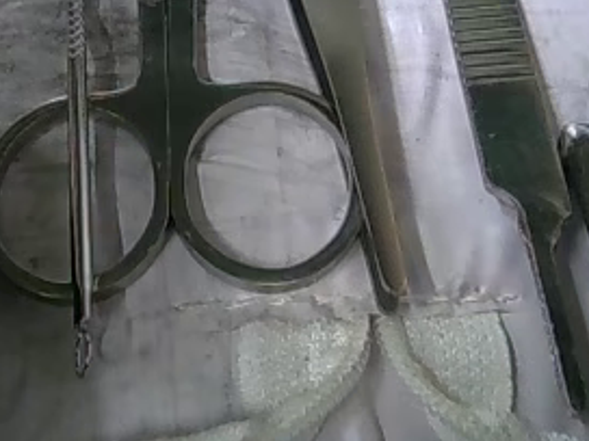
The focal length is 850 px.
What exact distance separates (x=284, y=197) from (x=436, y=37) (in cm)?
3.0

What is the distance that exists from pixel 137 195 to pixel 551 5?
0.191 ft

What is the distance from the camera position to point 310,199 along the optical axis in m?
0.095

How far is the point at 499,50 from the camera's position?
106 mm

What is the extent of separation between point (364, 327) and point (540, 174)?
0.027m

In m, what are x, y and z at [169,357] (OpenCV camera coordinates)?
(-0.013, 0.014, 0.086)

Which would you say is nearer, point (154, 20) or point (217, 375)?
point (217, 375)

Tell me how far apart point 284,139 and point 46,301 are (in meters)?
0.033

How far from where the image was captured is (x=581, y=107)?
10.3cm

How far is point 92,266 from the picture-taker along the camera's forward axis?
0.296ft

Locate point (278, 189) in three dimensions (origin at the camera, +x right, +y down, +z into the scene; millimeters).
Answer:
(-2, -4, 96)

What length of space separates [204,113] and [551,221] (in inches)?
1.59

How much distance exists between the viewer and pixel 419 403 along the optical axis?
0.281 ft

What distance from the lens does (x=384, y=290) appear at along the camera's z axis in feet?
0.298

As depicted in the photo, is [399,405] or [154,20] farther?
[154,20]

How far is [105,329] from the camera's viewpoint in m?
0.087

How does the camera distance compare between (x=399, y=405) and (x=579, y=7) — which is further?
(x=579, y=7)

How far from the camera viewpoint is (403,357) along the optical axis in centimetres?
8.7

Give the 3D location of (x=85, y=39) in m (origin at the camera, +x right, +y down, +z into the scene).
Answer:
(-0.027, -0.023, 0.104)

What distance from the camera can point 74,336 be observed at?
8.7 centimetres

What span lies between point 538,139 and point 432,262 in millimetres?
21
